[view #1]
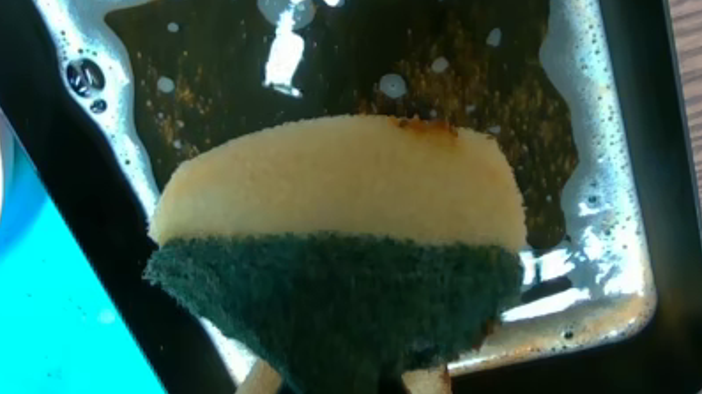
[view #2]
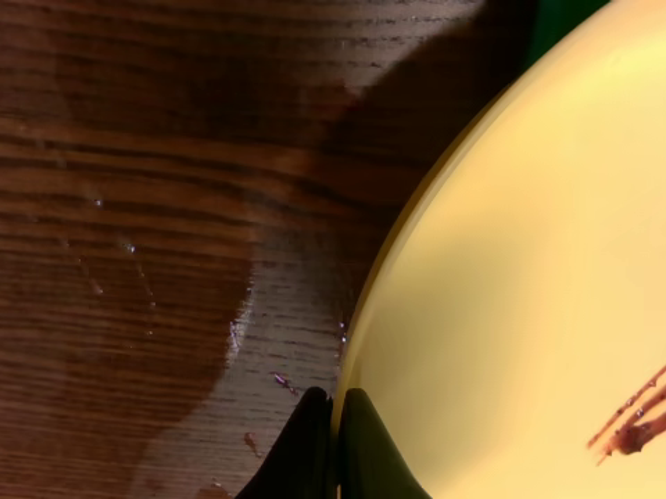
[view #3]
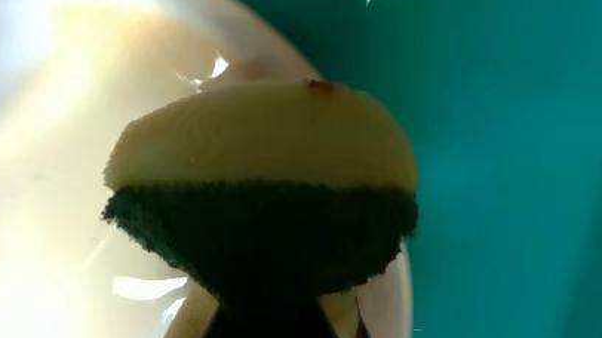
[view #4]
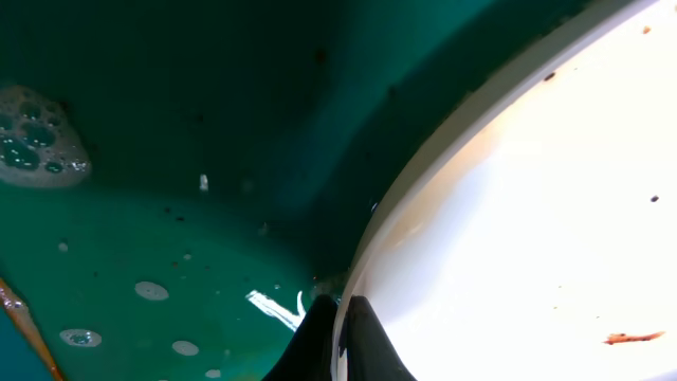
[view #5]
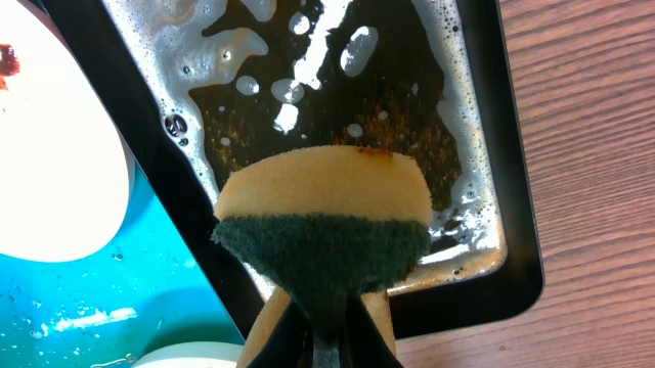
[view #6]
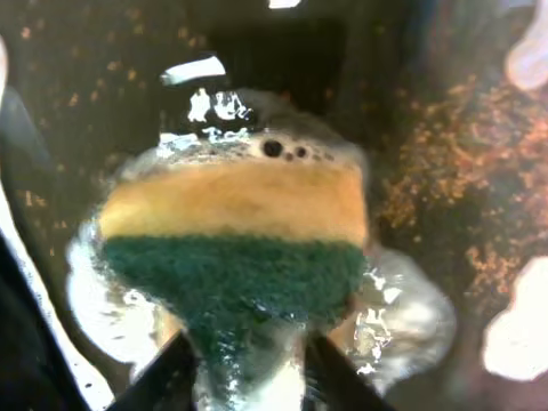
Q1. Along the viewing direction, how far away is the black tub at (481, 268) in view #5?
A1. about 21.8 cm

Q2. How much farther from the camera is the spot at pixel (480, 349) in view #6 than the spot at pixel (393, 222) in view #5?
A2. 2.5 cm

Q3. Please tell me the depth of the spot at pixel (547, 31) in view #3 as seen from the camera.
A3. about 11.6 cm

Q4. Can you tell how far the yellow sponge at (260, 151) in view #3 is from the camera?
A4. about 7.1 cm

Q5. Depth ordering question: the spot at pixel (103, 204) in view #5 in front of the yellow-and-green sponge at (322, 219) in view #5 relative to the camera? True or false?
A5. false

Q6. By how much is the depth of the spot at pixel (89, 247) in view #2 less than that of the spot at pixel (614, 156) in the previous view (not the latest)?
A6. 5.9 cm

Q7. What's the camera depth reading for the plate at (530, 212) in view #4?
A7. about 9.0 cm

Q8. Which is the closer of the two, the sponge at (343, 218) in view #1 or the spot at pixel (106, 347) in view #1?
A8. the sponge at (343, 218) in view #1

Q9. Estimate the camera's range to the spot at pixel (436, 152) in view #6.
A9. about 8.3 cm

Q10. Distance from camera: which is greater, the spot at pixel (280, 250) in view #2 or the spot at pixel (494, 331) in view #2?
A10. the spot at pixel (280, 250) in view #2

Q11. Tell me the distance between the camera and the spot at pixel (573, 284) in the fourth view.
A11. about 10.8 cm

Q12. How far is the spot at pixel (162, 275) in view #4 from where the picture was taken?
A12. about 9.3 cm

